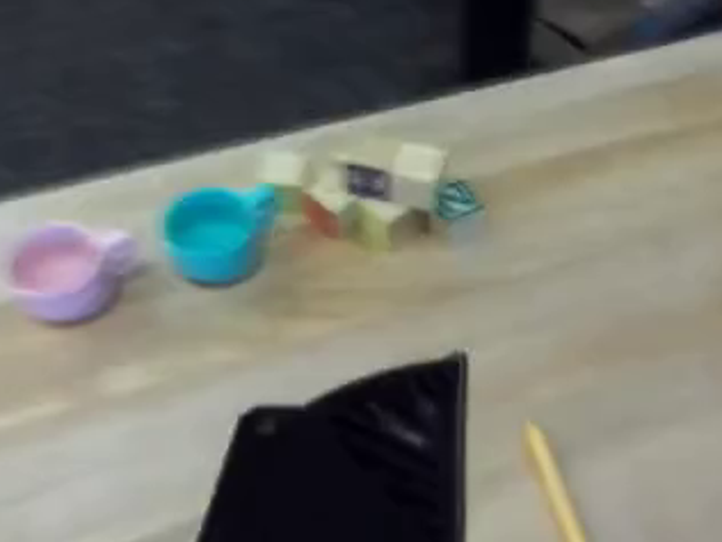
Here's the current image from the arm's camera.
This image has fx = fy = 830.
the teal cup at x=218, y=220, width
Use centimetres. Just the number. 6.3
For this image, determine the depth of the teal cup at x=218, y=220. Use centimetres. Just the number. 53.6
